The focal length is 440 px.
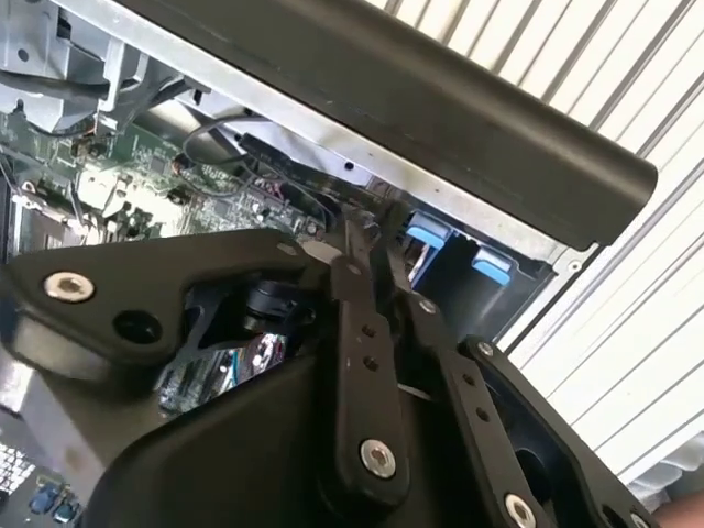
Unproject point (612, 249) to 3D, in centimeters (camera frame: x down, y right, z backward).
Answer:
(-1.0, 20.3, -33.6)

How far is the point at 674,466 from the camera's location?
54.3 centimetres

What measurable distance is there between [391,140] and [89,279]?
112mm

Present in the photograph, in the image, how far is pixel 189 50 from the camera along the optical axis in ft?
0.51

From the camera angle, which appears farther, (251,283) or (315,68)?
(315,68)

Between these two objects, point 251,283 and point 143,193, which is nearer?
point 251,283

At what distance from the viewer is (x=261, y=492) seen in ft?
0.20

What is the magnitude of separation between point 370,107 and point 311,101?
0.02m

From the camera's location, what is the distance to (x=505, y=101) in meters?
0.15

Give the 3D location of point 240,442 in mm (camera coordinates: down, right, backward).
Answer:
(27, -17, -66)

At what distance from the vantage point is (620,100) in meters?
0.29

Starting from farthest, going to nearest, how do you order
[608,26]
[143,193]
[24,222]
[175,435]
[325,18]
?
[24,222] > [143,193] > [608,26] > [325,18] > [175,435]

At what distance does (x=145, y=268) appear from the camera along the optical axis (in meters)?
0.08

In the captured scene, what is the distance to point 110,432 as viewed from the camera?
6.3cm

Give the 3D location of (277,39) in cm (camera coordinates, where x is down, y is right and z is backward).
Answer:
(-7.6, -2.5, -14.8)

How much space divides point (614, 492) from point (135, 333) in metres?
0.09

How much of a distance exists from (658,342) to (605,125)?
19.3cm

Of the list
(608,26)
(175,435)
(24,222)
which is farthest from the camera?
(24,222)

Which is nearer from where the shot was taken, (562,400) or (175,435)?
(175,435)

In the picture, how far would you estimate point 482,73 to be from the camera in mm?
152

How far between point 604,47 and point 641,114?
52mm

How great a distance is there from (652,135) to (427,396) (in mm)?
298

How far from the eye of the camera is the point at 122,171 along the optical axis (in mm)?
347
